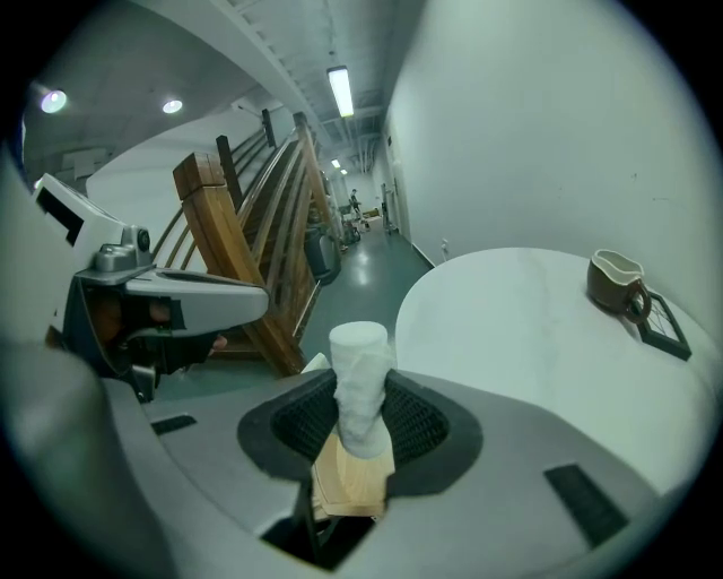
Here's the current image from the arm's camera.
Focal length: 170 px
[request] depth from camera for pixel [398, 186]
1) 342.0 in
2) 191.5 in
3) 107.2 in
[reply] 3
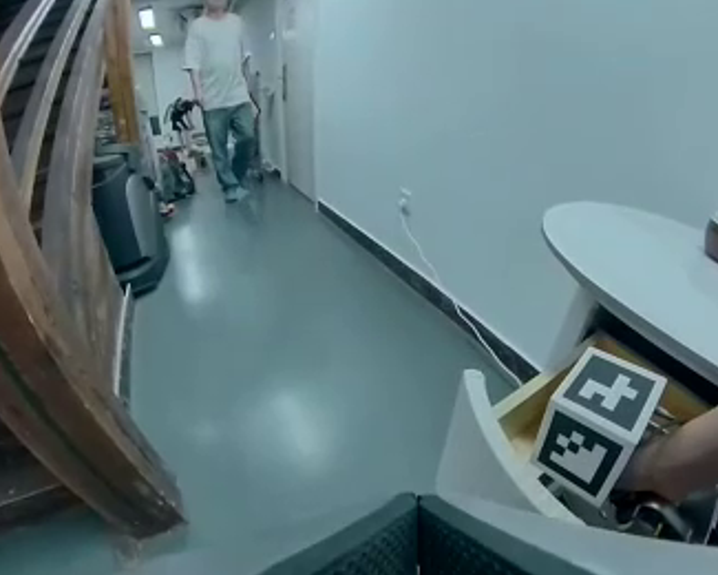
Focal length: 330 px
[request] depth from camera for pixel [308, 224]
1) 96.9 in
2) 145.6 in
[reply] 1
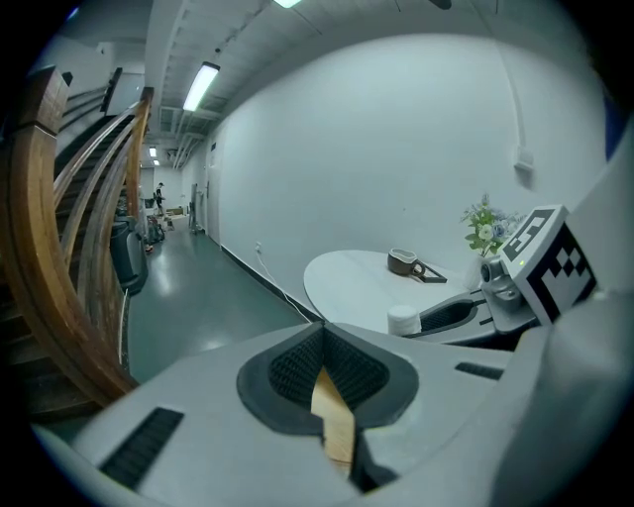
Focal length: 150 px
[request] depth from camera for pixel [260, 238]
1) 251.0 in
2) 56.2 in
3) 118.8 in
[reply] 2
